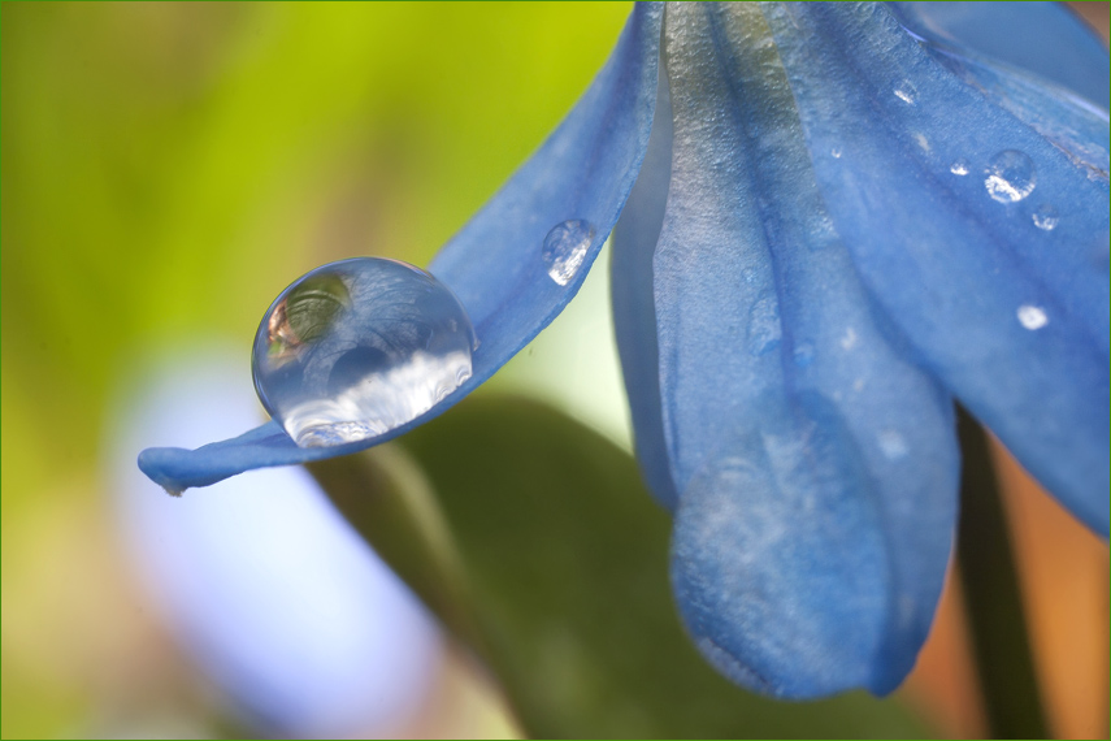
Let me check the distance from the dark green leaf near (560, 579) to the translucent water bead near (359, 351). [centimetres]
Around 1.3 centimetres.
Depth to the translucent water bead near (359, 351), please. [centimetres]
It's 2.4 centimetres away.
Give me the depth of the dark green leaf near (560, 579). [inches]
Roughly 1.4 inches.
